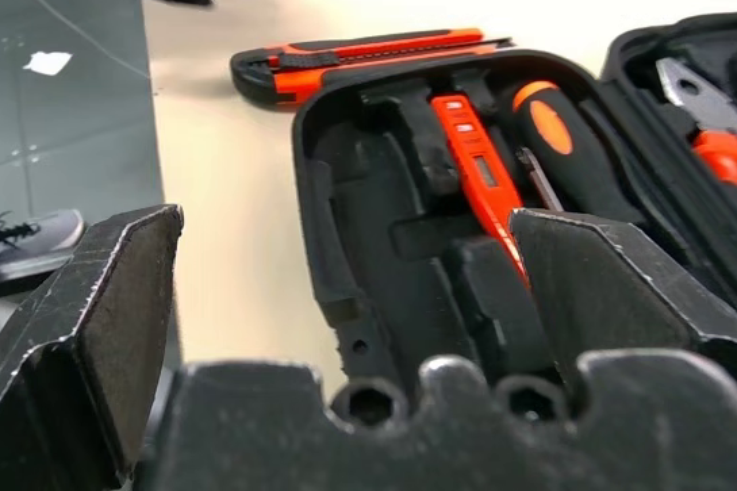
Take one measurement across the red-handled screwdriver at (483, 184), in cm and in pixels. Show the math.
Real size ≈ 2.1 cm
Endpoints: (465, 194), (508, 172)
Size in the image = √((508 − 465)² + (194 − 172)²) = 48 px
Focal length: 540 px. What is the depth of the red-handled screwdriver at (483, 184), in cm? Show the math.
Depth = focal length × real size ÷ size in the image = 540 × 2.1 ÷ 48 = 23.6 cm
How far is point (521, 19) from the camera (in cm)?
30.4
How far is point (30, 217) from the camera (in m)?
1.098
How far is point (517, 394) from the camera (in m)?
0.052
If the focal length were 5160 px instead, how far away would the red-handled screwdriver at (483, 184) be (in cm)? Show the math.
Depth = focal length × real size ÷ size in the image = 5160 × 2.1 ÷ 48 = 225.8 cm
